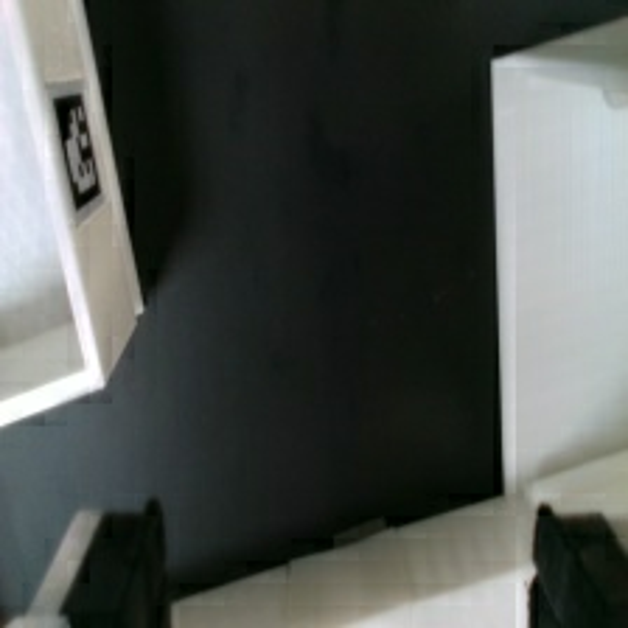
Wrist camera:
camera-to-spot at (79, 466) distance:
7.7 inches
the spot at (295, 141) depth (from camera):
7.0 inches
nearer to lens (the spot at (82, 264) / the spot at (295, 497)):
The spot at (82, 264)
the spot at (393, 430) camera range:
8.0 inches
